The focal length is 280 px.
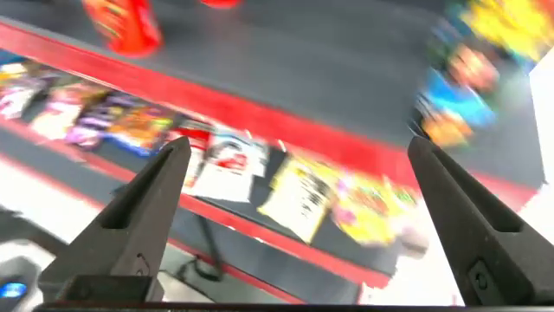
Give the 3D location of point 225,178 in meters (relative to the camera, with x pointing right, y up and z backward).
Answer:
(-0.127, -0.056, -0.717)

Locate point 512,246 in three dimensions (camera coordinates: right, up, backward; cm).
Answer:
(5.8, -2.2, -6.9)

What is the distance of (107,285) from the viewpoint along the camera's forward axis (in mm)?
59

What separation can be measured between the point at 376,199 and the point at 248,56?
0.367 m

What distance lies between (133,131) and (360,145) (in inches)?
27.80

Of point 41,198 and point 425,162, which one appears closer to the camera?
point 425,162

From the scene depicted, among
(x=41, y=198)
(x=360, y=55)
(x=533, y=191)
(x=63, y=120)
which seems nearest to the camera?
(x=533, y=191)

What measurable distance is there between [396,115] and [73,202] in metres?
1.381

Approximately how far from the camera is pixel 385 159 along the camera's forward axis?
0.971ft

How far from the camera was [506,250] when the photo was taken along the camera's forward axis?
0.068 meters

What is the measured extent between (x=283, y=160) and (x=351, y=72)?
436 millimetres

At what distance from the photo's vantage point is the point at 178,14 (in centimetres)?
43.8

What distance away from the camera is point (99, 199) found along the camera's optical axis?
3.812 feet

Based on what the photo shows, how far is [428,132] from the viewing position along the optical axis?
279 millimetres

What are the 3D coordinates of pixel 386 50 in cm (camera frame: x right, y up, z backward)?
(15.1, 14.4, -38.3)

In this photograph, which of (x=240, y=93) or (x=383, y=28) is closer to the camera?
(x=240, y=93)

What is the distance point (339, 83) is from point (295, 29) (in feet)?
0.424

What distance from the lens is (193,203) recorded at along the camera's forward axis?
73.5cm

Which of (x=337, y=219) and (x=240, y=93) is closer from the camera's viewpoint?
(x=240, y=93)

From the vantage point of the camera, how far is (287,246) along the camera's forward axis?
2.232ft

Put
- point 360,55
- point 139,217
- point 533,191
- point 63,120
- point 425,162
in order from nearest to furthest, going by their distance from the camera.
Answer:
point 139,217 < point 425,162 < point 533,191 < point 360,55 < point 63,120

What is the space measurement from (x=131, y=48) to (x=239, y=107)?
0.528 feet

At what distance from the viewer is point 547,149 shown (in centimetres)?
28.2
